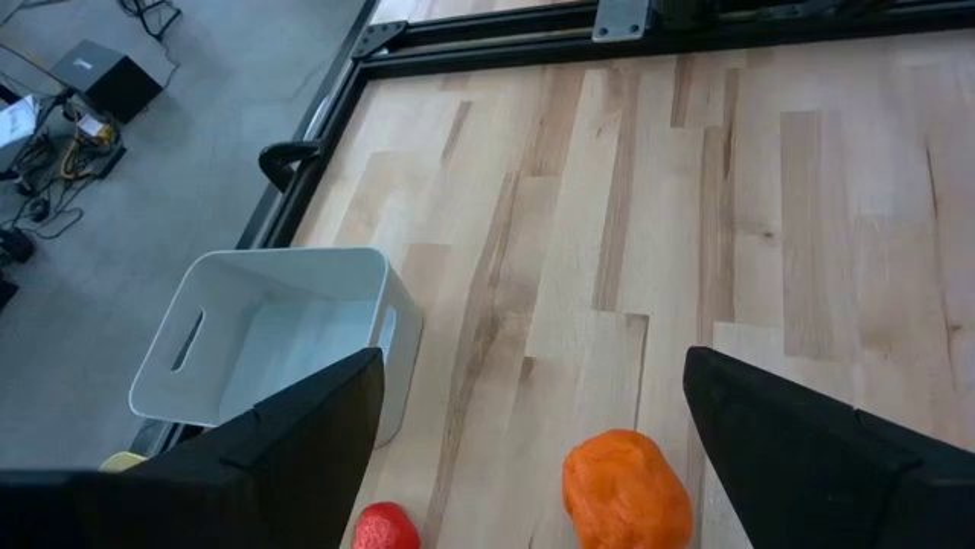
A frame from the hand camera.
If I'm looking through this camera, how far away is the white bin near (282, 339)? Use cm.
44.8 centimetres
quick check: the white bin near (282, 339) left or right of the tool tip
left
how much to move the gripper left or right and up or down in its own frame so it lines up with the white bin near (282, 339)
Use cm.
left: 20.2 centimetres, then down: 14.9 centimetres
